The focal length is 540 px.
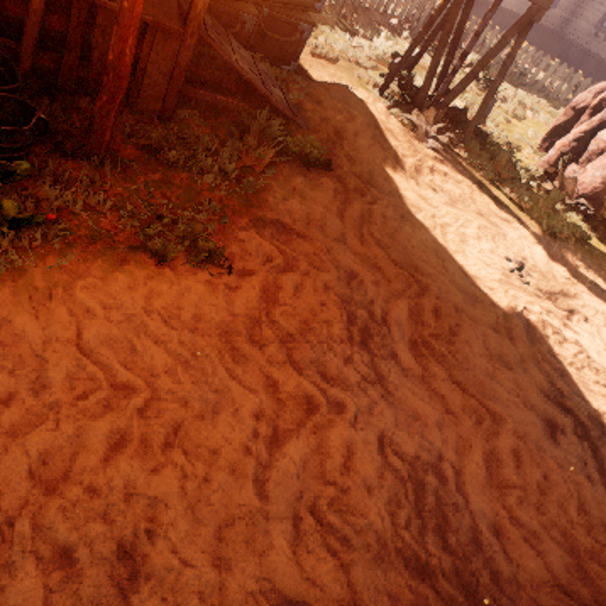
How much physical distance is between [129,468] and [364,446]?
148 cm

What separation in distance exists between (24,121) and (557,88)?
15.8m

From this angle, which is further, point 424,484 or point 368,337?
point 368,337

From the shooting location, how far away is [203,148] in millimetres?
5192

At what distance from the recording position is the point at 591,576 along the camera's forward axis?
145 inches

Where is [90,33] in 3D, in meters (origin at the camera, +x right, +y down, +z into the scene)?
(-1.91, -2.42, 4.50)

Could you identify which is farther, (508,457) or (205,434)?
(508,457)

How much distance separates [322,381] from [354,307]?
94 centimetres

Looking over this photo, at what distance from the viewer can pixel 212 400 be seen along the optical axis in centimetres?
330

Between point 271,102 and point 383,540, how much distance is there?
4.45 metres

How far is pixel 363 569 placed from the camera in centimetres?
299

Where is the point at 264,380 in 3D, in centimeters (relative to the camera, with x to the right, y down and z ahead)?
(-26, 48, 359)

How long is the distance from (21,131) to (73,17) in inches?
57.0

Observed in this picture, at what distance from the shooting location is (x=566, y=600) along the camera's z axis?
11.2ft

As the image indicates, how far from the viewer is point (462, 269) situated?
5.83 metres

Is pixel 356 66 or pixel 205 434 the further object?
pixel 356 66

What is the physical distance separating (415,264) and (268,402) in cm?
263

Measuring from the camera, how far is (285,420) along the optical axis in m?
3.42

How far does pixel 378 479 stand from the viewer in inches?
135

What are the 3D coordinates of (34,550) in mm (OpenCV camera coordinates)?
(-1139, 1033, 2367)

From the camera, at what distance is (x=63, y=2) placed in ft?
14.7

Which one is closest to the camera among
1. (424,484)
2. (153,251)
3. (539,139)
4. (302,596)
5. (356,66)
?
(302,596)

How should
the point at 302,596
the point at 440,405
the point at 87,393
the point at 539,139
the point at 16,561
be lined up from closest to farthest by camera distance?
1. the point at 16,561
2. the point at 302,596
3. the point at 87,393
4. the point at 440,405
5. the point at 539,139
